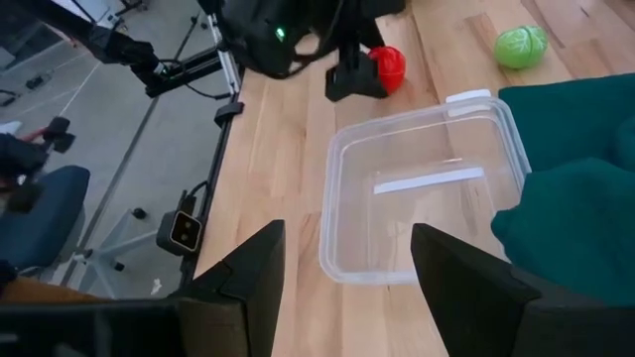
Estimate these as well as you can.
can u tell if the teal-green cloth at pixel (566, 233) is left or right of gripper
Right for the teal-green cloth at pixel (566, 233).

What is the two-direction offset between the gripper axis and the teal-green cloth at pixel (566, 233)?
Move 0.133 meters to the right and 0.036 meters down.

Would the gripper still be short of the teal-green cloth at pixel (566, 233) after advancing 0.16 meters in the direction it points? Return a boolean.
False

